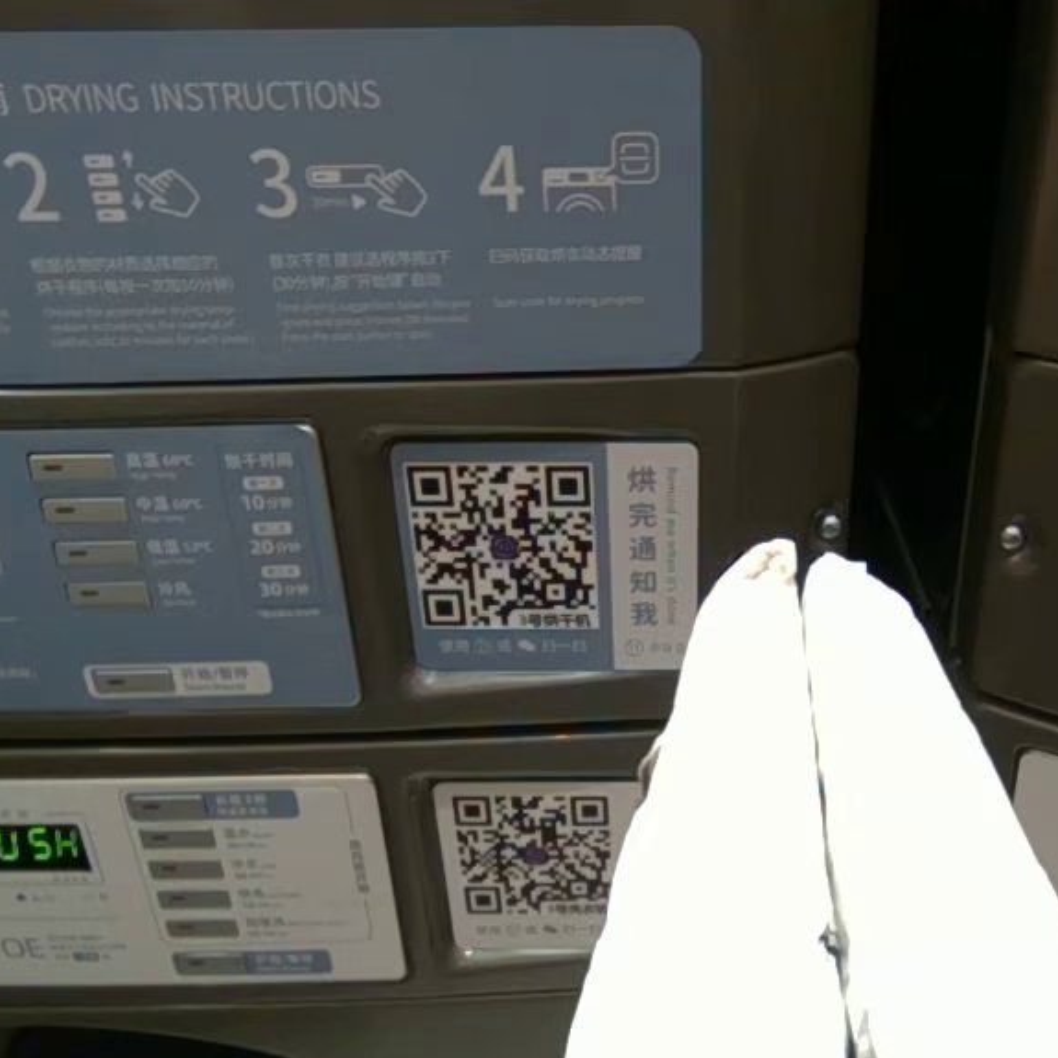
<question>Quick check: is the QR sticker less than 0.041 metres wide?</question>
<answer>No</answer>
<question>Tell me whether the QR code label needs to go down or up in the image to reach the QR sticker.</question>
<answer>up</answer>
